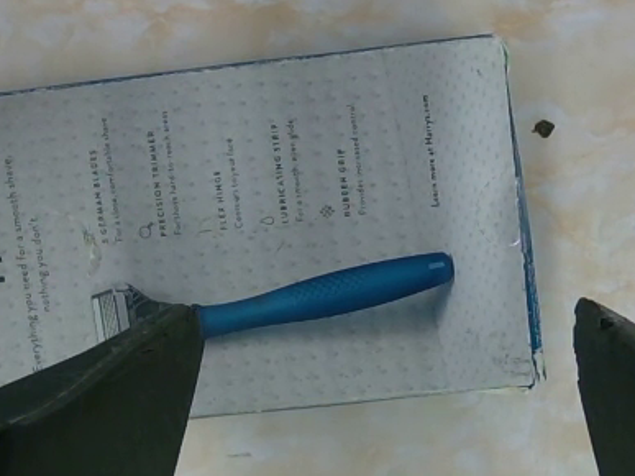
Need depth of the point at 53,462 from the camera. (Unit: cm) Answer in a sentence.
Measured from the camera, the point at 53,462 is 9.0 cm away.
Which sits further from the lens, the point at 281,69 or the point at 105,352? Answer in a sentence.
Of the point at 105,352 and the point at 281,69, the more distant from the viewpoint is the point at 281,69.
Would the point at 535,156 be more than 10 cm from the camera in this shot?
Yes.
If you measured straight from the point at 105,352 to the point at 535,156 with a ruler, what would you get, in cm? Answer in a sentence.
The point at 535,156 lies at a distance from the point at 105,352 of about 16.7 cm.
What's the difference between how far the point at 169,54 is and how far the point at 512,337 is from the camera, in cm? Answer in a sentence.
The distance from the camera to the point at 169,54 exceeds that to the point at 512,337 by 4.2 cm.
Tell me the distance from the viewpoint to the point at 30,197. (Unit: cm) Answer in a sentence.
Along the camera's viewing axis, the point at 30,197 is 21.6 cm out.
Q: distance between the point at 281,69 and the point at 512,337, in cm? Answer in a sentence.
The distance from the point at 281,69 to the point at 512,337 is 11.2 cm.
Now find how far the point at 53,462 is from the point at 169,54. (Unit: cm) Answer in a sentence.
The direct distance between the point at 169,54 and the point at 53,462 works out to 18.0 cm.
